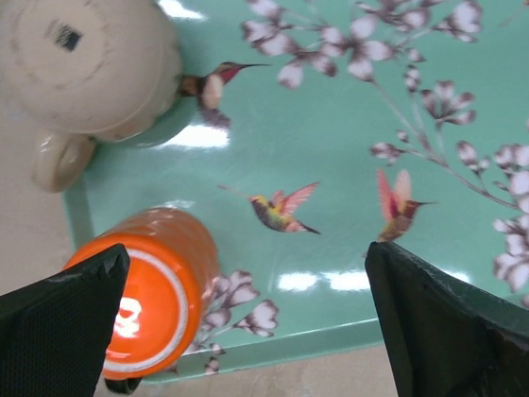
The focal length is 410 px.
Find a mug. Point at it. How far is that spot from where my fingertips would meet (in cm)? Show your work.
Where the fingertips would meet: at (255, 251), depth ≈ 14.8 cm
Mug: at (89, 45), depth ≈ 20.5 cm
Ahead = object depth - fingertip depth = 20.5 - 14.8 = 5.7 cm
Right of the fingertips ≈ -8.8 cm
Down from the fingertips ≈ -9.4 cm
Total distance = √(ahead² + right² + down²) = √(5.7² + (-8.8)² + (-9.4)²) = 14.1 cm
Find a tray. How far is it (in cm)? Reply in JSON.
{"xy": [450, 91], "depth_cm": 30.5}
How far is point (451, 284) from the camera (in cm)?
10.3
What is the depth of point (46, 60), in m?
0.205
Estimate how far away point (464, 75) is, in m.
0.305
